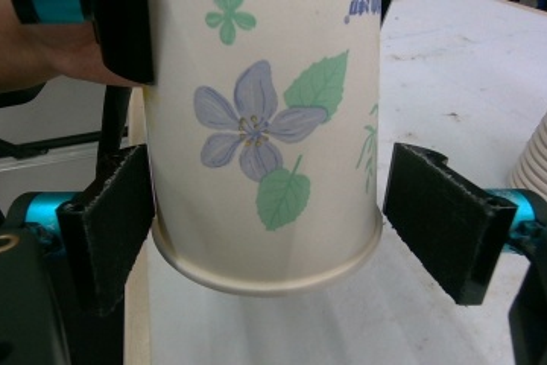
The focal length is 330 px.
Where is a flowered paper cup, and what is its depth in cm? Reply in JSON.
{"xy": [262, 107], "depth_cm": 7.3}
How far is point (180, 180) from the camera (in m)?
0.085
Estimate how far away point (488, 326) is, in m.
0.152
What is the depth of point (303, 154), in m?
0.077
